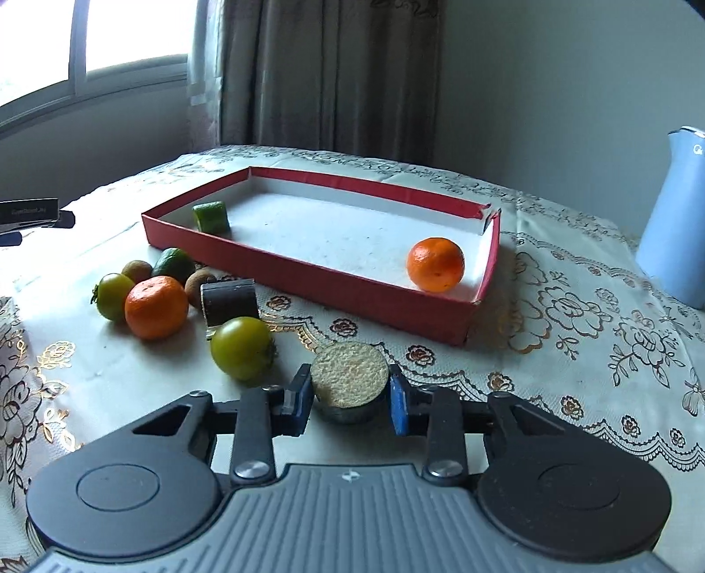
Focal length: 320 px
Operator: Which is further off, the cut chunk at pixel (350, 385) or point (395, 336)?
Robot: point (395, 336)
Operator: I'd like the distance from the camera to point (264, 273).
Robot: about 23.3 cm
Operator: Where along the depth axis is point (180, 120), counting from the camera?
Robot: about 80.3 cm
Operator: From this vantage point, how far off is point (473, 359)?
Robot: about 19.4 cm
